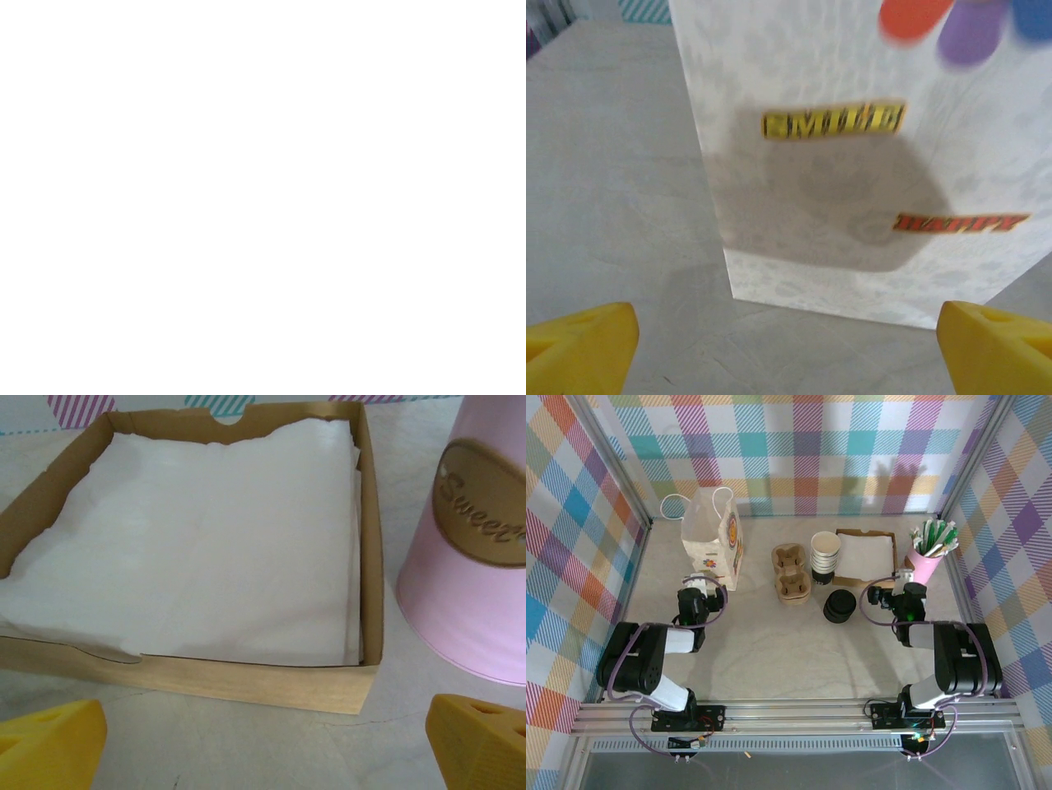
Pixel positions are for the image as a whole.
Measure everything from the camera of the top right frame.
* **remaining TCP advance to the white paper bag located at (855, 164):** 1 cm.
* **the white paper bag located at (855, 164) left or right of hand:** Right.
